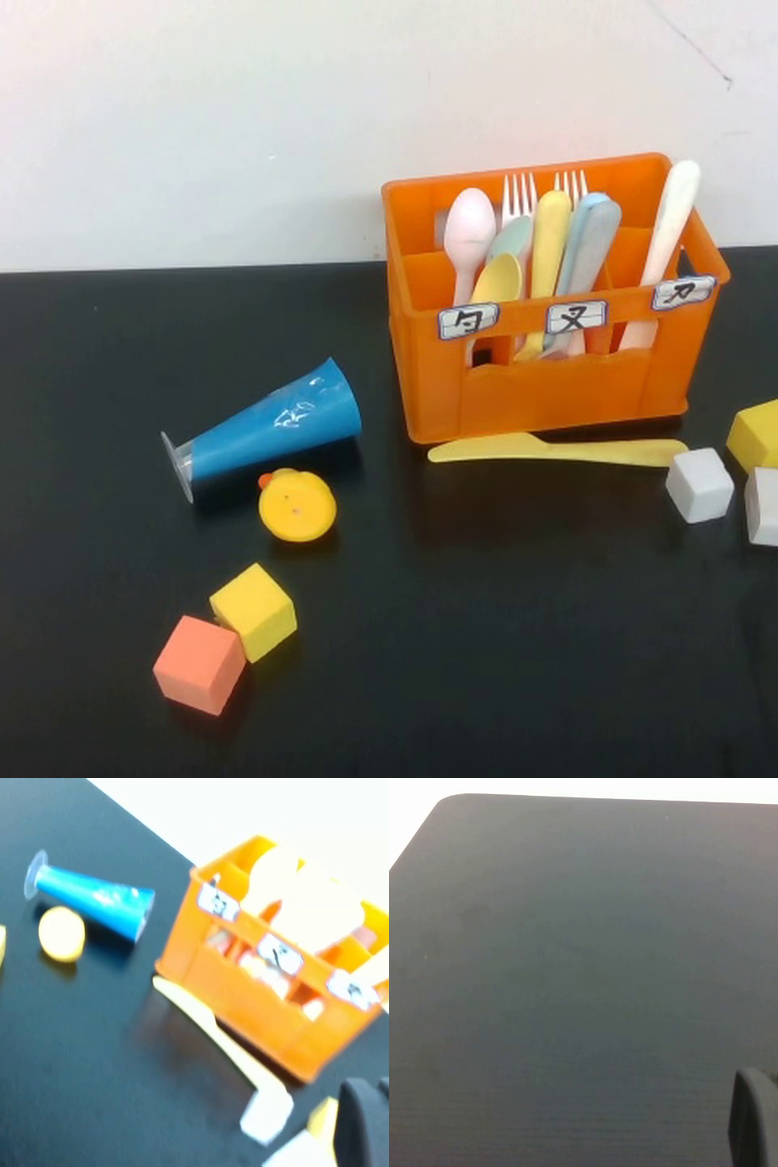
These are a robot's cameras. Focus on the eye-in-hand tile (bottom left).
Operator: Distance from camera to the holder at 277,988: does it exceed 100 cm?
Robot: No.
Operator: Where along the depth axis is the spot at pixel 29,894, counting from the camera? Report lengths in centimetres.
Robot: 53.8 cm.
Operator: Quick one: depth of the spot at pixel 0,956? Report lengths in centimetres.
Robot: 45.5 cm.
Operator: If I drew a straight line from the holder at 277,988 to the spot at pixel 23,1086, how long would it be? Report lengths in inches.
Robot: 9.3 in.
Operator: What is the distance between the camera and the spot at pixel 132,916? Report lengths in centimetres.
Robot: 50.8 cm.
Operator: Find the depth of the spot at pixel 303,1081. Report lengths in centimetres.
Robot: 49.8 cm.
